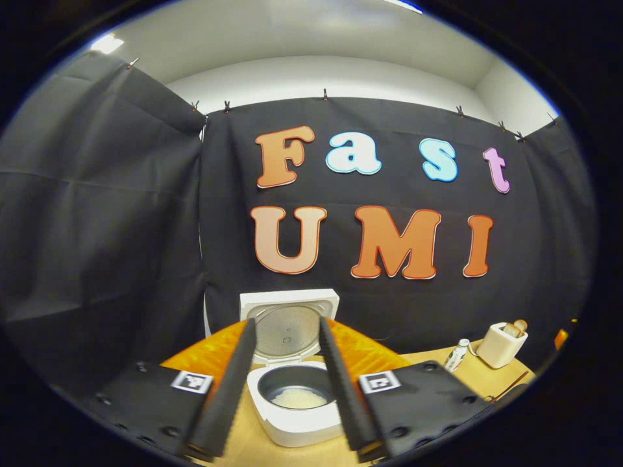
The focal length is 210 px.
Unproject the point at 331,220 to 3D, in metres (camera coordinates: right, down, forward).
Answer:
(0.077, -0.054, 0.774)

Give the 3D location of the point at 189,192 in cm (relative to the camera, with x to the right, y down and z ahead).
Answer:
(-54.1, -21.4, 79.6)

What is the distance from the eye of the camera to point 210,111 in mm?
891

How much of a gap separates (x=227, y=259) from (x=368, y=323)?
67.9cm

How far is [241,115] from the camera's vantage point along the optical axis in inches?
33.77

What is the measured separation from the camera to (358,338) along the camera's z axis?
0.110 metres

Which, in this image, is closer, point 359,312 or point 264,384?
point 264,384

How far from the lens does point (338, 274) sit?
0.766 meters

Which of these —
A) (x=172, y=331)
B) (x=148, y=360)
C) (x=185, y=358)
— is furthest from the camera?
(x=172, y=331)

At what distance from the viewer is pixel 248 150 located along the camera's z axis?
83.6cm

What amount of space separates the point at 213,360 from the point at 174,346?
2.823 ft

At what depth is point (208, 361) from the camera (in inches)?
3.12

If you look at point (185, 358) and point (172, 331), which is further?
point (172, 331)

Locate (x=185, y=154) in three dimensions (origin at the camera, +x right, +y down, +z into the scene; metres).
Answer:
(-0.568, -0.423, 0.770)

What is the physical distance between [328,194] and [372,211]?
18.4 cm

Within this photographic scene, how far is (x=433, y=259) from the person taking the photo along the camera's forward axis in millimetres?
712

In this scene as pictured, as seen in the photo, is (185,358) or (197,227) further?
(197,227)

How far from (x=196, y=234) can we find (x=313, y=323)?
2.349 feet

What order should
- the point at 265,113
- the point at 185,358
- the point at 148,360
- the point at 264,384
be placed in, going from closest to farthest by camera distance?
the point at 185,358 → the point at 264,384 → the point at 148,360 → the point at 265,113

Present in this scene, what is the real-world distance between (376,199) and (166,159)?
0.864 metres

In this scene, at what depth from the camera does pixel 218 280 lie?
33.95 inches

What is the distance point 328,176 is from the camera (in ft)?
2.583

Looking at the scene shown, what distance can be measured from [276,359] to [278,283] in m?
0.437
